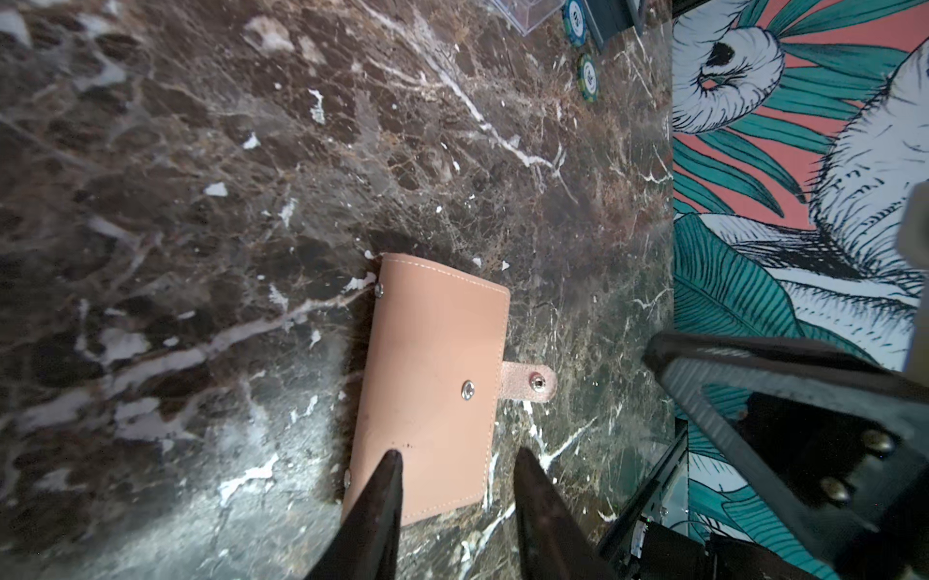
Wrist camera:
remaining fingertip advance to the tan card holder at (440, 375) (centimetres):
5
